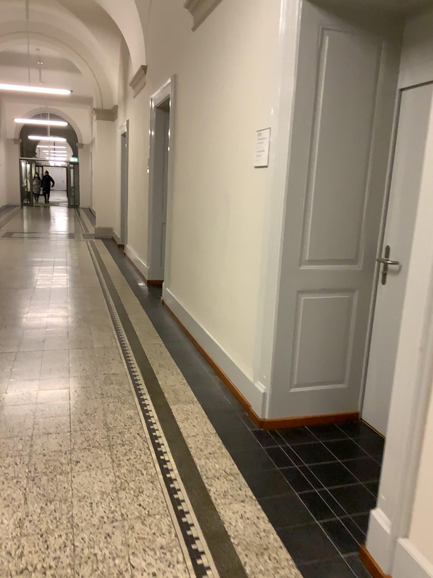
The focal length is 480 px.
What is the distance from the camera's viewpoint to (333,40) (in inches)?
97.4

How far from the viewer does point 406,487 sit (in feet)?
5.39

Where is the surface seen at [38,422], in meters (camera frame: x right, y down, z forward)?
(-1.03, 0.81, 2.78)

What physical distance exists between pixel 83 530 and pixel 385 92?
260cm

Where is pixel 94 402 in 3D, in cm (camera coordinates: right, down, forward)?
(-77, 76, 305)

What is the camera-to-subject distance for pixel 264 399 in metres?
2.85

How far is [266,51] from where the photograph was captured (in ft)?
9.22

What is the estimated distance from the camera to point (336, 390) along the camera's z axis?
9.64 feet

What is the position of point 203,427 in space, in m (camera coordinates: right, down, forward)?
(-0.07, 0.84, 2.80)

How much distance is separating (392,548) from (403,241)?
5.16 feet

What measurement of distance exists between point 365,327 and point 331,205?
783 millimetres

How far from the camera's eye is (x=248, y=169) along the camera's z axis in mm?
3121

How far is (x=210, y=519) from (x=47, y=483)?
2.58 ft

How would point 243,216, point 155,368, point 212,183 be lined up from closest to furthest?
point 243,216
point 155,368
point 212,183

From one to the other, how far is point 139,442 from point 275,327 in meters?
0.98

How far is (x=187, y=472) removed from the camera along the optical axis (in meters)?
2.35

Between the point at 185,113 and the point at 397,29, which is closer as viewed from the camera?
the point at 397,29

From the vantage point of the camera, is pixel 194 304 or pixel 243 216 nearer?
pixel 243 216

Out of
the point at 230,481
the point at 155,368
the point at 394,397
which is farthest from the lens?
the point at 155,368

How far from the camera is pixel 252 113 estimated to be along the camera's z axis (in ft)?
9.98

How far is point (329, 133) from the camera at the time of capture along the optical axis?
2570mm

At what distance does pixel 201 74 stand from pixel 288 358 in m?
2.77
